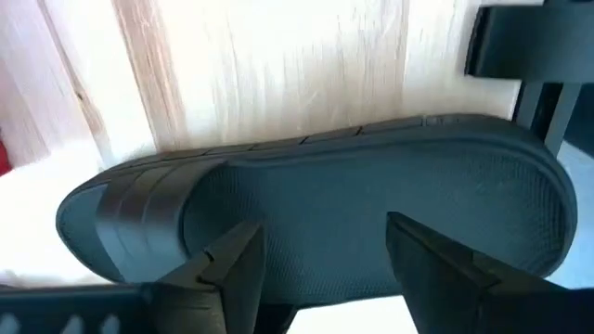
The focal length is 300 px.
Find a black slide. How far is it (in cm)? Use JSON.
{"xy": [458, 171], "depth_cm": 11.5}
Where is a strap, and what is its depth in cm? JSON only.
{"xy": [145, 196], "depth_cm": 14.2}
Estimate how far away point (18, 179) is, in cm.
23.0
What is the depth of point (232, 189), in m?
0.140
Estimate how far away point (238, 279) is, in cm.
6.8
